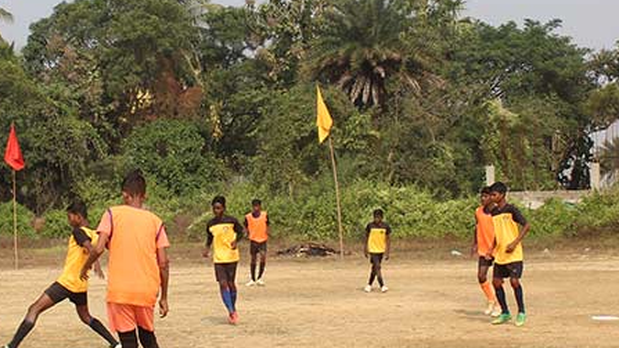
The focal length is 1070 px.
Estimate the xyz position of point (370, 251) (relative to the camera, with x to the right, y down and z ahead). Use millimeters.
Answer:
(1206, 1551, 21459)

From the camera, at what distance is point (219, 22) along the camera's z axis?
62.5 m

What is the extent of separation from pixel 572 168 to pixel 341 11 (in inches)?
805

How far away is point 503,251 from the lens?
15.2 meters

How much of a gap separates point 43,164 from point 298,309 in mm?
33312

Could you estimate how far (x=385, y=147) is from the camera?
5137 cm

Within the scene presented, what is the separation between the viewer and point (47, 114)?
4862 centimetres

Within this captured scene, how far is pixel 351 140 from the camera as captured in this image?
50148 millimetres

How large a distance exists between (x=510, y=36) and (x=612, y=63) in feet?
20.2

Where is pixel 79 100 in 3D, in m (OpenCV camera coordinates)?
(-11.87, -3.82, 54.50)

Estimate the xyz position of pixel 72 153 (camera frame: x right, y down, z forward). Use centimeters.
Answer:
(-1102, -99, 4902)

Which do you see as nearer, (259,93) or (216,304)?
(216,304)

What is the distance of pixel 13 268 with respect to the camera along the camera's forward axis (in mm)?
34500

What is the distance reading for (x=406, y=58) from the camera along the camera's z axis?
54.2m

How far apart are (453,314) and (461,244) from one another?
22484 millimetres

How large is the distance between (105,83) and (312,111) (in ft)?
40.6

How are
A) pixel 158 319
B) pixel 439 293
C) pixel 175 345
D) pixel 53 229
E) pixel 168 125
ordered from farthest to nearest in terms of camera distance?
pixel 168 125 → pixel 53 229 → pixel 439 293 → pixel 158 319 → pixel 175 345

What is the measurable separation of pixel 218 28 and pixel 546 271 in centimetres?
3805

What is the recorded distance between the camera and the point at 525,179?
56322 millimetres

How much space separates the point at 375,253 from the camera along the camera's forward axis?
21.4m

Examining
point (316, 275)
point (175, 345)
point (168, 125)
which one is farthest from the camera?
point (168, 125)

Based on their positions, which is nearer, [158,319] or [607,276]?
[158,319]

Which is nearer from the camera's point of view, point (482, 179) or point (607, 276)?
point (607, 276)
